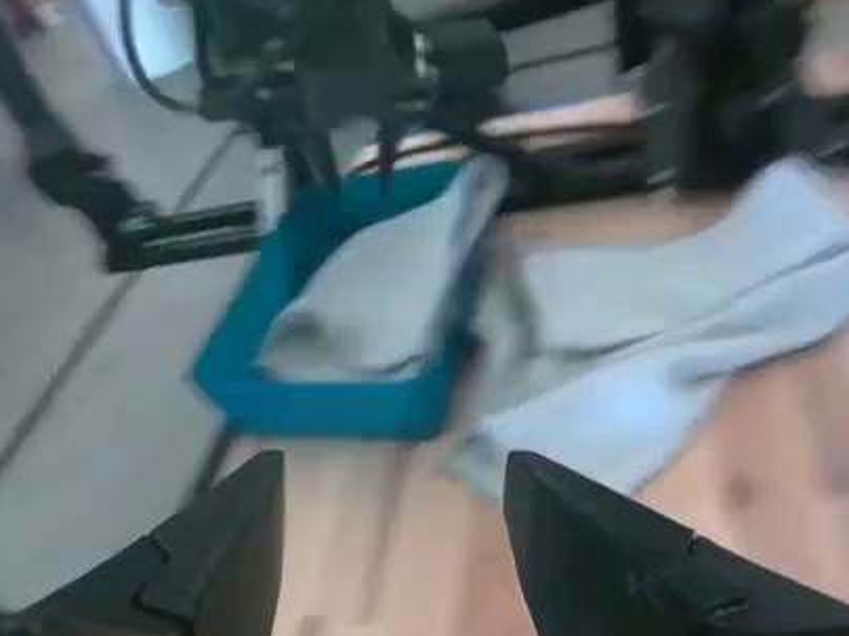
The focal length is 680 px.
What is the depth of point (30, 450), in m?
2.110
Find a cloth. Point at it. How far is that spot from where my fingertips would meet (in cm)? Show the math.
Where the fingertips would meet: pixel (395, 476), depth ~ 10.9 cm
Cloth: pixel (625, 326), depth ~ 43.9 cm
Ahead = object depth - fingertip depth = 43.9 - 10.9 = 33.0 cm
Right of the fingertips ~ 18.0 cm
Down from the fingertips ~ -4.0 cm
Straight-line distance = sqrt(ahead**2 + right**2 + down**2) = sqrt(33.0**2 + 18.0**2 + (-4.0)**2) = 37.8 cm
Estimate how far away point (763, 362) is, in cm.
40.4
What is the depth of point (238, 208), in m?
0.746
